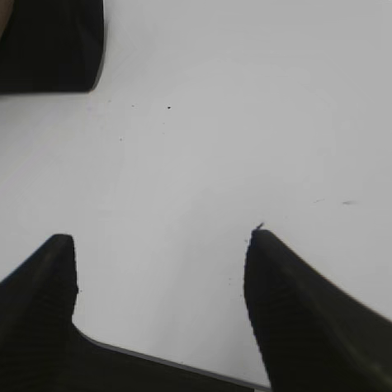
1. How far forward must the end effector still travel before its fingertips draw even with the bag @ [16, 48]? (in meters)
About 0.370 meters
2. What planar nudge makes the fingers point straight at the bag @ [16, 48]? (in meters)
0.152 meters left; 0.021 meters up
